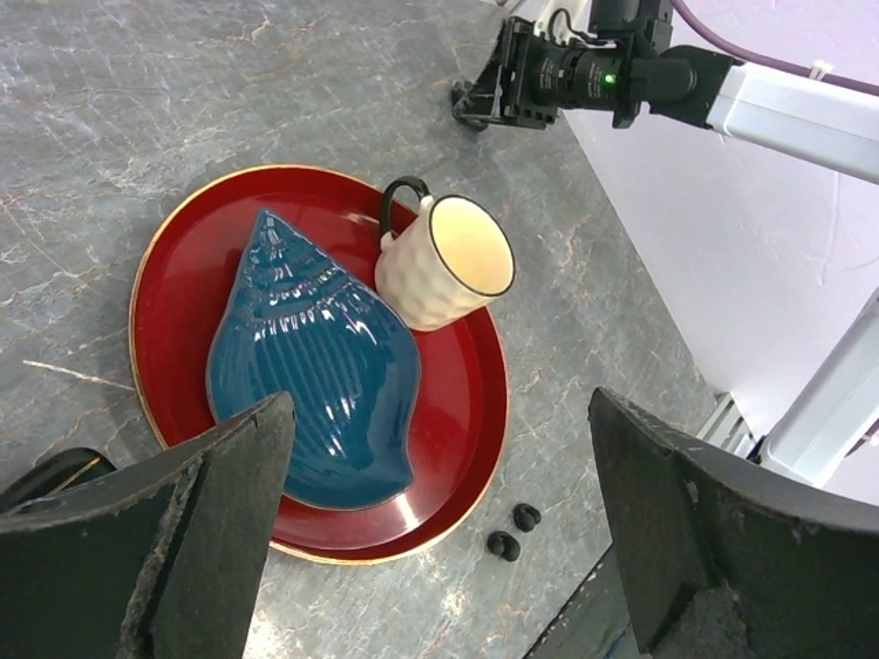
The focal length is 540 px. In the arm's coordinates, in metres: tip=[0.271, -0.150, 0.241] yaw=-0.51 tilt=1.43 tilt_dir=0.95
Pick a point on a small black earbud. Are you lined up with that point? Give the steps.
Small black earbud: pixel (501, 542)
Going straight down, the gripper lands at: (208, 520)
Gap right in the image ~ 0.229 m
Gap up in the image ~ 0.006 m (measured in the arm's xy plane; from this camera angle, the point appears below the landing spot)
Image right, in the arm's axes = (cos(yaw), sin(yaw)) = (cos(-0.51), sin(-0.51)) = (0.873, -0.488)
Image up, in the arm's axes = (-sin(yaw), cos(yaw)) = (0.488, 0.873)
Move = gap right * image right + gap up * image up = 0.229 * (0.873, -0.488) + 0.006 * (0.488, 0.873) = (0.203, -0.107) m
New position = tip + move = (0.271, -0.150) + (0.203, -0.107) = (0.474, -0.257) m
Length of the move = sqrt(0.203**2 + (-0.107)**2) = 0.229 m
Lined up (within 0.02 m)? 0.229 >= 0.02, so no
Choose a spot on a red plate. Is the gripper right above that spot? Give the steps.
Red plate: pixel (190, 260)
Going straight down, the gripper lands at: (208, 520)
Gap right in the image ~ -0.047 m
Gap up in the image ~ 0.162 m
Image right, in the arm's axes = (cos(yaw), sin(yaw)) = (cos(-0.51), sin(-0.51)) = (0.873, -0.488)
Image up, in the arm's axes = (-sin(yaw), cos(yaw)) = (0.488, 0.873)
Move = gap right * image right + gap up * image up = -0.047 * (0.873, -0.488) + 0.162 * (0.488, 0.873) = (0.038, 0.164) m
New position = tip + move = (0.271, -0.150) + (0.038, 0.164) = (0.309, 0.014) m
Length of the move = sqrt(0.038**2 + 0.164**2) = 0.168 m
Lined up (within 0.02 m)? 0.168 >= 0.02, so no
